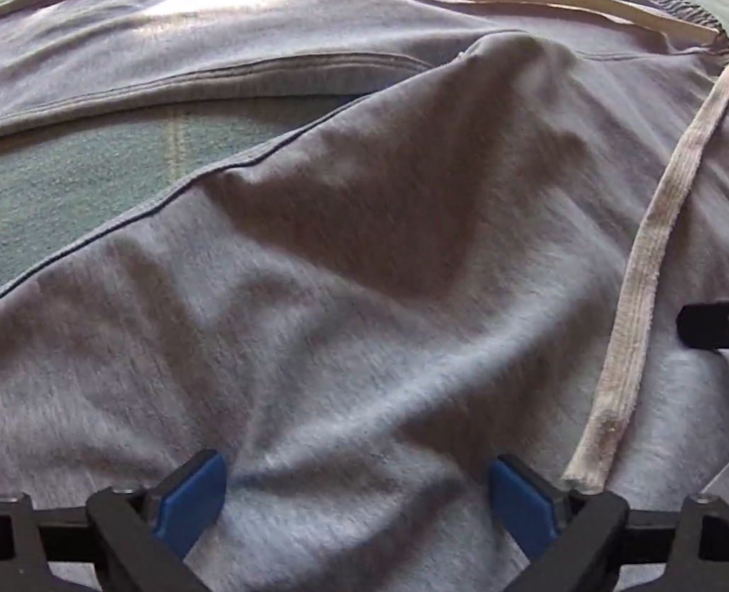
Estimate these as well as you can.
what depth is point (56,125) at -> about 227 millimeters
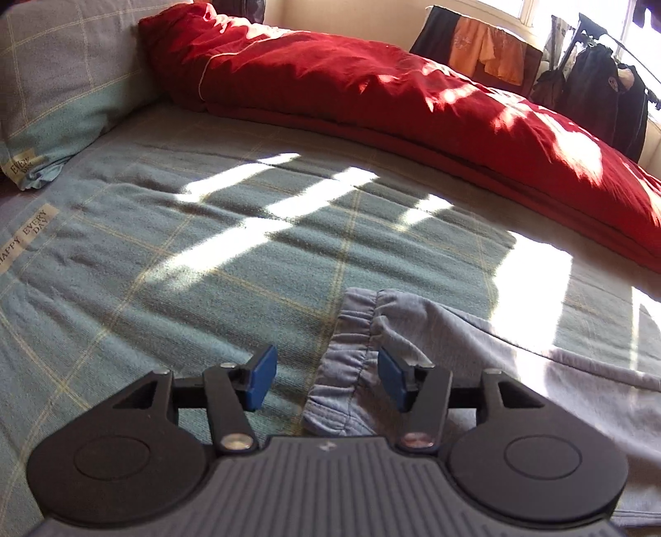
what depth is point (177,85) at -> about 476 millimeters
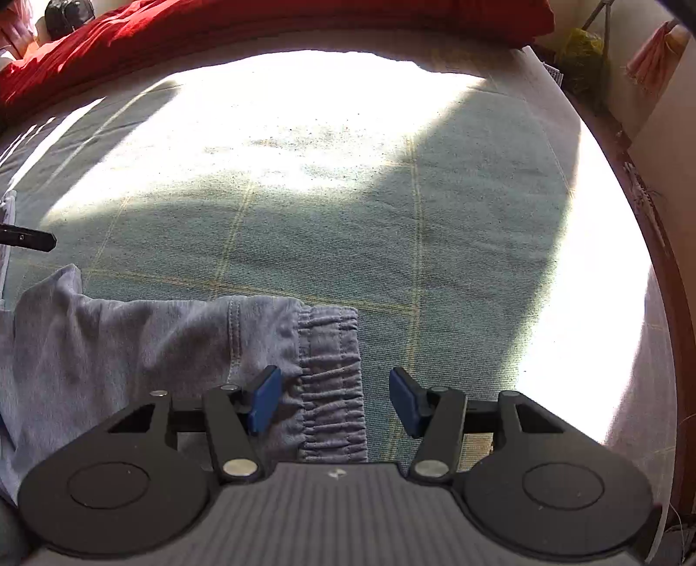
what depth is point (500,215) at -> about 267 millimeters
